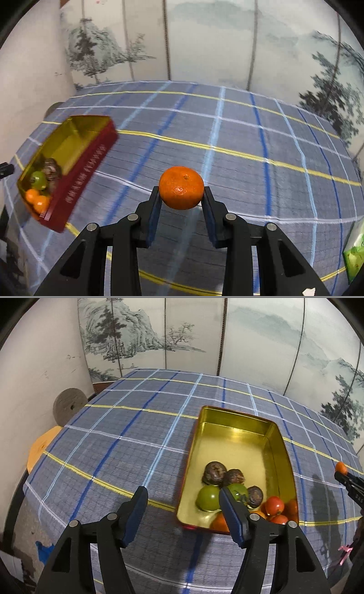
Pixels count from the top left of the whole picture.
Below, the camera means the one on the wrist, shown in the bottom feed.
- Say the depth of the gold tin at (234, 448). Tell me briefly.
- Depth: 27.0 centimetres.
- Say the depth of the orange fruit at (220, 522). Tell me briefly.
- Depth: 15.3 centimetres.
- Say the depth of the spot at pixel (97, 466). Tell me briefly.
- Depth: 23.6 centimetres.
- Say the depth of the spot at pixel (158, 335). Tell me briefly.
- Depth: 82.0 centimetres.
- Say the depth of the spot at pixel (217, 553). Tell me briefly.
- Depth: 15.2 centimetres.
